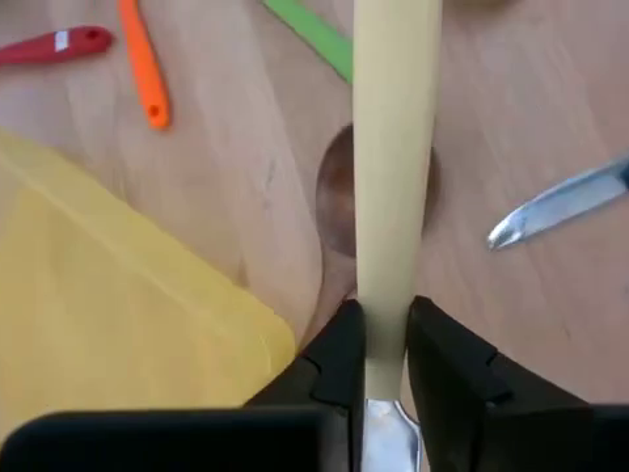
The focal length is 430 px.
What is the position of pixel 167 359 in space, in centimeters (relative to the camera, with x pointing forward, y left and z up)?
(26.1, 8.9, -7.5)

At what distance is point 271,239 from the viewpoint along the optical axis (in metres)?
0.240

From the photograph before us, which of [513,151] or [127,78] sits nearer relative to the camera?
[513,151]

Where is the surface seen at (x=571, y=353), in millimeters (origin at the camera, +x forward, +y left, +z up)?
(183, -117, -53)

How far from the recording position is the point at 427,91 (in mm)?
72

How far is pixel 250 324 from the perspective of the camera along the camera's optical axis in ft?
0.714

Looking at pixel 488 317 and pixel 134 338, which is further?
pixel 134 338

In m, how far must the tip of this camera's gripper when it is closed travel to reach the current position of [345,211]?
0.107

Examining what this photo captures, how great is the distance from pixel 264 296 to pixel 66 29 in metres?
0.225

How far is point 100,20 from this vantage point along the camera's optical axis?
0.294 metres

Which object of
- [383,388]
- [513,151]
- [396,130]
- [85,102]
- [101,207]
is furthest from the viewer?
[85,102]

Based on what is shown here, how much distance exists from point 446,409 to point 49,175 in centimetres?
25.3

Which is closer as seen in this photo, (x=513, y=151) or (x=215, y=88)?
(x=513, y=151)

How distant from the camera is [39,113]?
0.311 metres

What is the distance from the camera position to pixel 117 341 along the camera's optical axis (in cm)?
27.6

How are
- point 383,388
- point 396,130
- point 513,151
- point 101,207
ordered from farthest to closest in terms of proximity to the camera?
point 101,207, point 513,151, point 383,388, point 396,130

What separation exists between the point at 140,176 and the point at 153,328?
3.77 inches

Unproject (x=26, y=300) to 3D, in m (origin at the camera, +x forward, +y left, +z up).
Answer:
(0.306, 0.200, -0.045)

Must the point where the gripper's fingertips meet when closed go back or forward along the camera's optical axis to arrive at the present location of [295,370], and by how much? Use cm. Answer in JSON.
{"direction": "back", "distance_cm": 3.9}

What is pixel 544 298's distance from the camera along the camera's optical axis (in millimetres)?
189

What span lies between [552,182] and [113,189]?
25.9 cm

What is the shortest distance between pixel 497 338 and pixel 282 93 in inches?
6.81

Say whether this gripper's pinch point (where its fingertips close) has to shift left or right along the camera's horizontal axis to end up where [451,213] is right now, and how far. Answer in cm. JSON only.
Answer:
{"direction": "right", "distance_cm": 5.1}

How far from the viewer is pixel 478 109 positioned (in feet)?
0.667

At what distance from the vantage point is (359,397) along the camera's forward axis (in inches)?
3.03

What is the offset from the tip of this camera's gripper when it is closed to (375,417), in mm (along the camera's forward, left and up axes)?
(104, -14, -72)

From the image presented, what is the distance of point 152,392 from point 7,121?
0.227 meters
